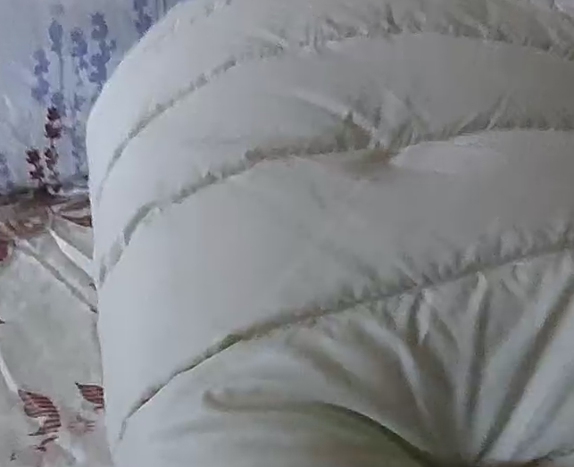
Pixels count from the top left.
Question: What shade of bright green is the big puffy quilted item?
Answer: The puffy quilted item isn't green; it is white or off-white.

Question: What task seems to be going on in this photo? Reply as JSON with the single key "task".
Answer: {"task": "handling or folding a puffy quilted item"}

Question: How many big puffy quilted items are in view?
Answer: There is one big puffy quilted item in view.

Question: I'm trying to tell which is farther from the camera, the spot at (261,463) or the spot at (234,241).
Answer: the spot at (234,241)

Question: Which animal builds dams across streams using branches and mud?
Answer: Beavers build dams across streams using branches and mud.

